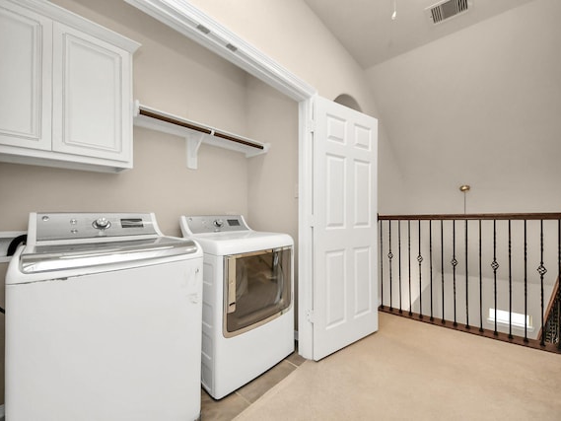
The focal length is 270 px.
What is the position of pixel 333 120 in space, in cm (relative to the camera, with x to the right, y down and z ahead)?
(43, -72, 216)

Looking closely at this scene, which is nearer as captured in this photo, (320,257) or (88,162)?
(88,162)

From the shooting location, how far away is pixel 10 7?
1274mm

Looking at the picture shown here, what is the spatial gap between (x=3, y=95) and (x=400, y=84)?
3345 millimetres

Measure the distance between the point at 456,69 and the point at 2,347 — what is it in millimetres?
4125

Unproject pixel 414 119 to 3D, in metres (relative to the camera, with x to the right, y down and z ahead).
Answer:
(1.70, -1.15, 3.38)

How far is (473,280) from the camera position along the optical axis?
14.6ft

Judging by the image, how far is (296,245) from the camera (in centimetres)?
238

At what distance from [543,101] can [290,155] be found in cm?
271

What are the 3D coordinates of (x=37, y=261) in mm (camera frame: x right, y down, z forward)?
(-876, 185, 1007)

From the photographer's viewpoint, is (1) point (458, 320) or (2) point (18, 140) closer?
(2) point (18, 140)

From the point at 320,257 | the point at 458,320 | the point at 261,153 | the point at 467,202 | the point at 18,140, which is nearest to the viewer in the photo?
the point at 18,140

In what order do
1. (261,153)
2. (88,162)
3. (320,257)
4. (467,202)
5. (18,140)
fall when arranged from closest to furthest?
(18,140) → (88,162) → (320,257) → (261,153) → (467,202)

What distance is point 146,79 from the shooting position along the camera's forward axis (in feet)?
6.62

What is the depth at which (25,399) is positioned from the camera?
3.14ft

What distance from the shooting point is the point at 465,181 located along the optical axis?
3.63 meters

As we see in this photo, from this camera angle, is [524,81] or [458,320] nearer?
[524,81]

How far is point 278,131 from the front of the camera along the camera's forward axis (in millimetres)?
2525

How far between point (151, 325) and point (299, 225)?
1.22 metres

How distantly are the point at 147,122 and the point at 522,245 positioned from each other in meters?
4.86

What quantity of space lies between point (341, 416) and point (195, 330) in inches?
36.2

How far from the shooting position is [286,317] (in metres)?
2.03

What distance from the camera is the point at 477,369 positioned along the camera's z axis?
1.85 meters
